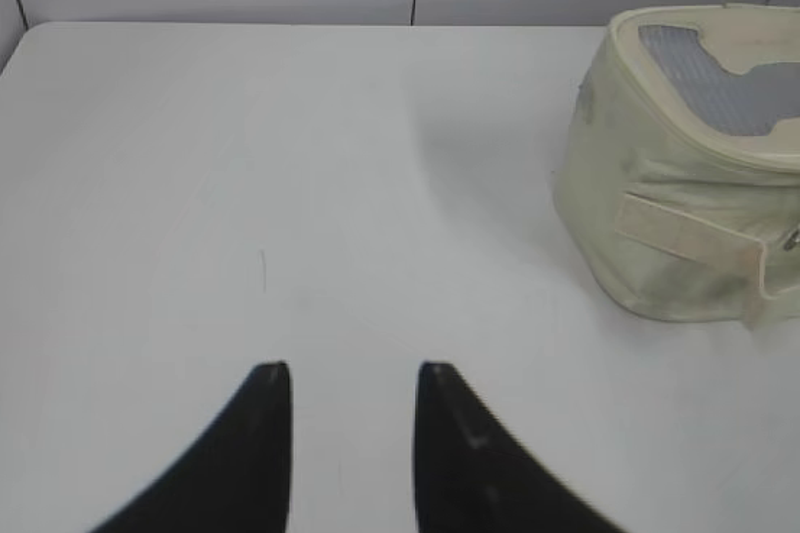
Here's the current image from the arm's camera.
The bag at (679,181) lies roughly 31 cm from the fingertips.
